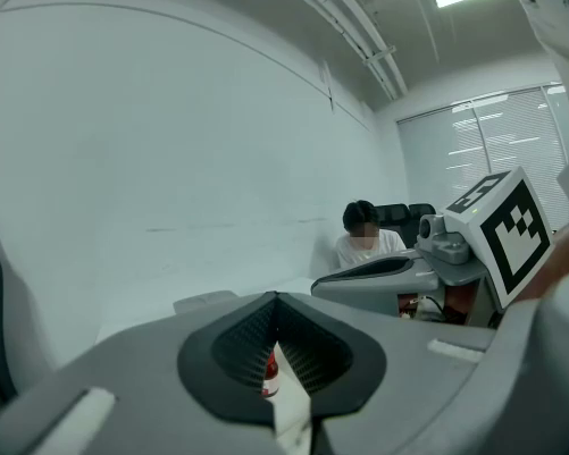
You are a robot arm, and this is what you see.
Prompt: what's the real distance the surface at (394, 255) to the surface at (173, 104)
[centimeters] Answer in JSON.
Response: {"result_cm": 80.9}

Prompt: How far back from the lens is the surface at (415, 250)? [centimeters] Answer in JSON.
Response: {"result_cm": 15.0}

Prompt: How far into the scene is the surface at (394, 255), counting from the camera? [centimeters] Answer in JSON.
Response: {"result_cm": 15.8}

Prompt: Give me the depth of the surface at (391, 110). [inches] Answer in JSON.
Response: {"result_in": 75.4}

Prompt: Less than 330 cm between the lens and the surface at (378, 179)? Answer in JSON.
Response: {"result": true}

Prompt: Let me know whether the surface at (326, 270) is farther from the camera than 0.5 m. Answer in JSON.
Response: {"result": true}

